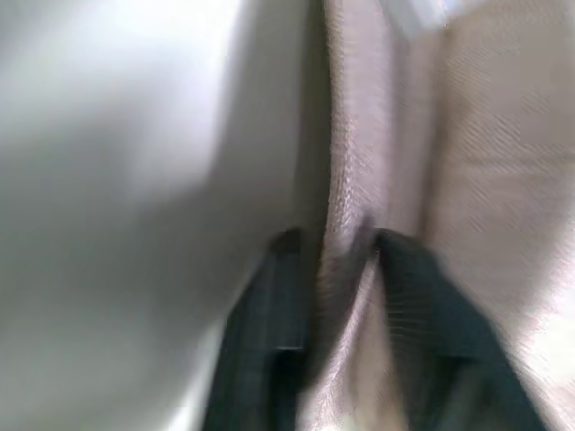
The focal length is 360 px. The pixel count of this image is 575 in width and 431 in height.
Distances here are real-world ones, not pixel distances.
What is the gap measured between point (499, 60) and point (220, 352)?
0.391 feet

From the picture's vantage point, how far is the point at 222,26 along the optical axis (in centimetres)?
8.9

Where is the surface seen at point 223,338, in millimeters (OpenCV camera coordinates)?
(-11, 22, 64)

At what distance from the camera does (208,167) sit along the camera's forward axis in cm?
8.6

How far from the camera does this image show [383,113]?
103 millimetres

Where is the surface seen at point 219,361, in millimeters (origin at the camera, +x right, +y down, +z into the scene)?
(-11, 25, 60)

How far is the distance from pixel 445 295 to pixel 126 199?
2.62 inches

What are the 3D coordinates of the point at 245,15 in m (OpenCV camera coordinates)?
(-0.011, -0.052, 0.093)

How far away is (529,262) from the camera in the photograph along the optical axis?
96 millimetres

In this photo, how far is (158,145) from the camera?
3.04 inches

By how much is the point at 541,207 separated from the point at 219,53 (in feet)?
0.304

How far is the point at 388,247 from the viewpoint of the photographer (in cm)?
8.1

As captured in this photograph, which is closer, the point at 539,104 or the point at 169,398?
the point at 169,398

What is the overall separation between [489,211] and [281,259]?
0.216ft

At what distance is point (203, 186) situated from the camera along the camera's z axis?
0.085 metres

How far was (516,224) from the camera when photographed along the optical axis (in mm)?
98

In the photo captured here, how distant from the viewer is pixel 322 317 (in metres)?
0.084

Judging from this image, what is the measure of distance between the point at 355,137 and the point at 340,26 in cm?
2.7

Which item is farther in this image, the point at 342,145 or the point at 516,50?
the point at 516,50

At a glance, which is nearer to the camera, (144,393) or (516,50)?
(144,393)
